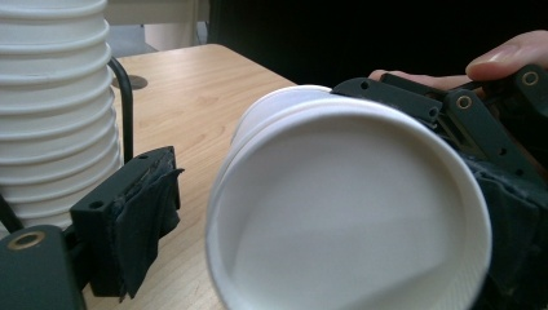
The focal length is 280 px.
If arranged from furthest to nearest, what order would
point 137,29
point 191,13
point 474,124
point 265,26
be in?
point 137,29, point 191,13, point 265,26, point 474,124

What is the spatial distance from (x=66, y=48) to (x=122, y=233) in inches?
4.13

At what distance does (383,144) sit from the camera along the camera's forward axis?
0.071 metres

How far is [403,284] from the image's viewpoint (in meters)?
0.078

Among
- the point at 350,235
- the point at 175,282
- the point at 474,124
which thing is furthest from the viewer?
the point at 175,282

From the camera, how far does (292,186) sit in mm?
74

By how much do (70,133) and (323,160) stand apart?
14.3 cm

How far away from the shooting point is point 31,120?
0.131 m

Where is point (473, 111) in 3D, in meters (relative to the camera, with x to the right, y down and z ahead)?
(0.087, -0.019, 0.120)

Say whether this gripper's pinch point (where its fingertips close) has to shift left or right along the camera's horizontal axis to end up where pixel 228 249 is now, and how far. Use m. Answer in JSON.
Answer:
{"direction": "left", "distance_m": 0.022}

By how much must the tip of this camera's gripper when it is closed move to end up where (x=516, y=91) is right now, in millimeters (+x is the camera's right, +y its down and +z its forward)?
(103, -32, 18)

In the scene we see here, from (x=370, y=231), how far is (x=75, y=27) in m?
0.150

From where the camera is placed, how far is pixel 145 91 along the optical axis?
15.89 inches

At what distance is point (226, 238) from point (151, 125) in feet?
1.005

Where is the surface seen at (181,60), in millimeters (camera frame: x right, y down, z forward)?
(-168, -174, 512)

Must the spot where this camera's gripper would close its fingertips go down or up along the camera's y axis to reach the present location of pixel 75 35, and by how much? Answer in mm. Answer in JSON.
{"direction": "up", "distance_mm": 57}

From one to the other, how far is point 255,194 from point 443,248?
53mm

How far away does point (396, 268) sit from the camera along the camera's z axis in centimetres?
7.8

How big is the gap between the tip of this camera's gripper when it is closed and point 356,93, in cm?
4.4

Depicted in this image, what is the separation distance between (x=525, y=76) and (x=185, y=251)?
0.239m

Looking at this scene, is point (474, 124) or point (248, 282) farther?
point (474, 124)

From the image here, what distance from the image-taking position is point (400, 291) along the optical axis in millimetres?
78

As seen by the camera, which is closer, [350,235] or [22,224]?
[350,235]

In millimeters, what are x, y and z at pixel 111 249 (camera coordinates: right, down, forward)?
(-38, 22, 66)

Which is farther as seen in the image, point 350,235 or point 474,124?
point 474,124

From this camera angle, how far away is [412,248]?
0.251ft

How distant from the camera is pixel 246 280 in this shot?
7.8cm
